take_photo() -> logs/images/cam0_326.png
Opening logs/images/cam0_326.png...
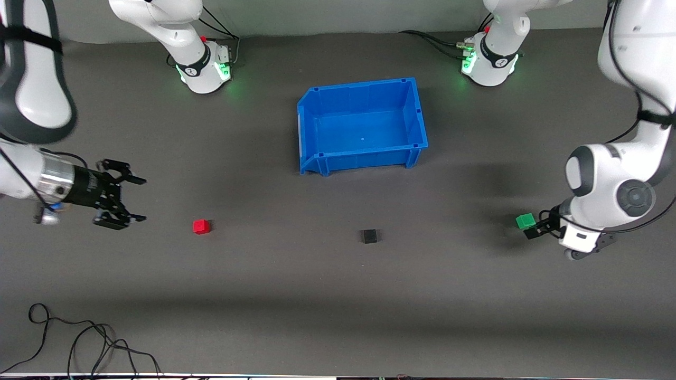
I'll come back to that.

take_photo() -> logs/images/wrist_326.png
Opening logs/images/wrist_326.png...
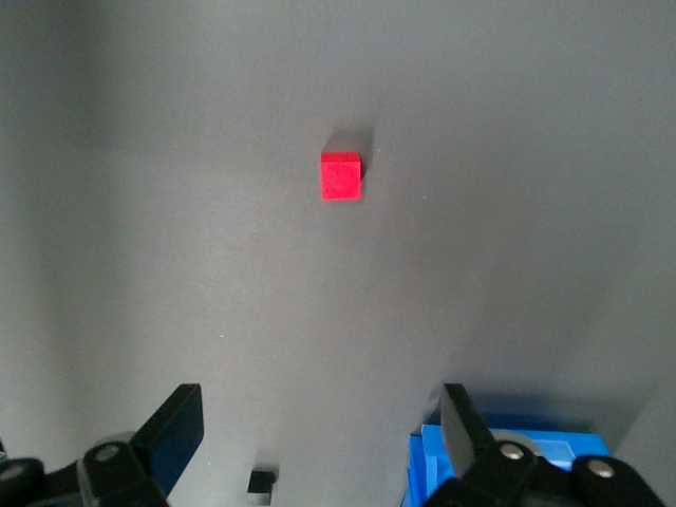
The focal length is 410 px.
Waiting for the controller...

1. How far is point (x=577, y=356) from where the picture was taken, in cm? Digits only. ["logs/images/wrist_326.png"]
52.3
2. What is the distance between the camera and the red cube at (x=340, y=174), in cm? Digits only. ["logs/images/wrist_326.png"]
36.9
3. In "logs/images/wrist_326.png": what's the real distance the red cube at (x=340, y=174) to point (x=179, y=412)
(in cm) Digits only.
27.3
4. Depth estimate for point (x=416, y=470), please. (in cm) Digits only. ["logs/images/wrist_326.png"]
53.8
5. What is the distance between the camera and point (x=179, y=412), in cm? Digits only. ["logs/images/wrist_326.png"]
13.1
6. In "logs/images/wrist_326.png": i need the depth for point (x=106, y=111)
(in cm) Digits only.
36.9
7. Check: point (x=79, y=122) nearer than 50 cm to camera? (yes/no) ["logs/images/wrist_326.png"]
yes
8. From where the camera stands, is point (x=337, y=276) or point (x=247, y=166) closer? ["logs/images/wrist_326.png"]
point (x=247, y=166)
